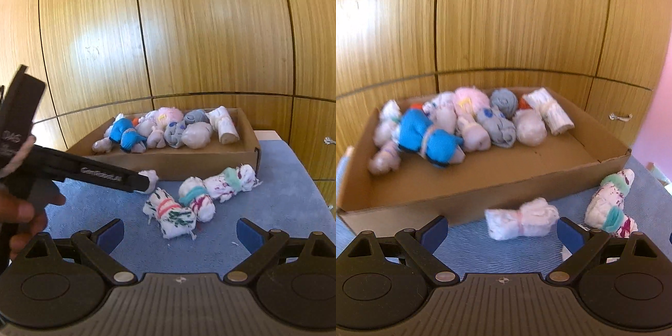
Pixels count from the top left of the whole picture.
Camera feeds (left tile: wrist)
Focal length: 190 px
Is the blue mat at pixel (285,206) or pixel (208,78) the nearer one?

the blue mat at pixel (285,206)

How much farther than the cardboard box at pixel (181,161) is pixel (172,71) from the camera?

5.7 inches

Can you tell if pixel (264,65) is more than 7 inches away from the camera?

yes

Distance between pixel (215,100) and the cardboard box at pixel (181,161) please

9.0 inches

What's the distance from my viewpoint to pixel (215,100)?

15.7 inches

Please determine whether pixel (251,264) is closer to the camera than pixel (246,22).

yes

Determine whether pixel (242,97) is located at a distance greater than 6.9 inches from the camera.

yes

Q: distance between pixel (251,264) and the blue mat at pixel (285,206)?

6.4 inches

